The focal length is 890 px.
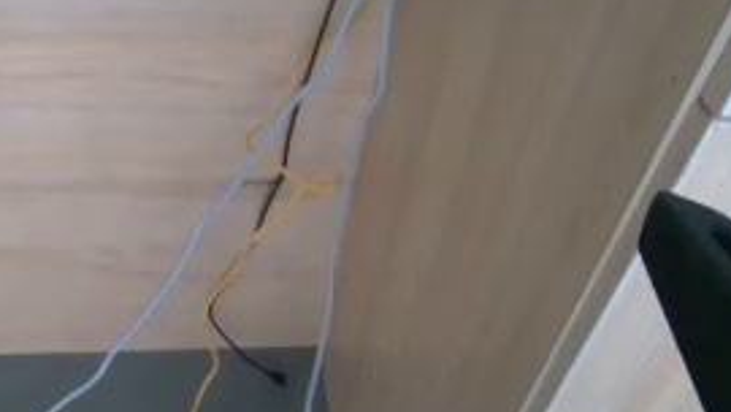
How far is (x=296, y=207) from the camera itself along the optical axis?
104.0 cm

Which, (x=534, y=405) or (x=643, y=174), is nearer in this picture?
(x=643, y=174)

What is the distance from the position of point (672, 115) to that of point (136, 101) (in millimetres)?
606

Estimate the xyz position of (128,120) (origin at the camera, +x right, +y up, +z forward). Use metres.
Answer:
(-0.249, 0.088, 0.926)

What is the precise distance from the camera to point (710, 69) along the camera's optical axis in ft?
1.371

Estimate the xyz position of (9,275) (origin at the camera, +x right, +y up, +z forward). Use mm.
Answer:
(-433, -84, 1051)

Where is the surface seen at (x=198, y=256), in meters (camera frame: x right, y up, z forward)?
(-0.203, -0.062, 1.075)

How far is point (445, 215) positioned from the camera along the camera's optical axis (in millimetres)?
733

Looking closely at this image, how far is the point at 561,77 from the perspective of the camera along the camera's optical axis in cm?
54.2

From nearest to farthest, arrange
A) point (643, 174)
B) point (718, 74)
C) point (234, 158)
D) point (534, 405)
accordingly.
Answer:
point (718, 74), point (643, 174), point (534, 405), point (234, 158)

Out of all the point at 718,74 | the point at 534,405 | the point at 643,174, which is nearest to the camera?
the point at 718,74

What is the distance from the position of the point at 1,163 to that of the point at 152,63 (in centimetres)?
21.0

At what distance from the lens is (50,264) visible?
3.449ft

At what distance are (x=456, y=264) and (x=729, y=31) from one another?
1.094 ft

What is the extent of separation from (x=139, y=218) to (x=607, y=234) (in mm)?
653

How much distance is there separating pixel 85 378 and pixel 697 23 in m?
0.926

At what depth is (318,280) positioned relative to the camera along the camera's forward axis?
3.724 ft

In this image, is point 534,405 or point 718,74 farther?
point 534,405

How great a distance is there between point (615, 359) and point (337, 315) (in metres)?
0.618

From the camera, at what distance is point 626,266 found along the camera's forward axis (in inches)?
18.97

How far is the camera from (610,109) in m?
0.491

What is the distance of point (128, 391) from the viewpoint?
1.132 m
